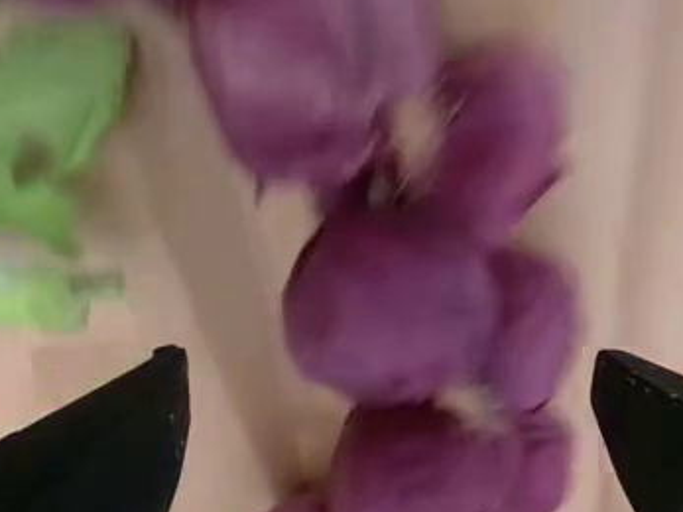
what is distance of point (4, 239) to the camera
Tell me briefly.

18.7 cm from the camera.

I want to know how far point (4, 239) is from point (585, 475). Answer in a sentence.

They're about 22.5 cm apart.

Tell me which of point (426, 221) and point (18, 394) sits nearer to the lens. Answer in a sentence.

I'd say point (426, 221).

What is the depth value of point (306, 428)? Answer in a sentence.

I'd estimate 24.3 cm.

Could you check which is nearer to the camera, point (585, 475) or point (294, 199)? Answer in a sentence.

Point (294, 199) sits closer.

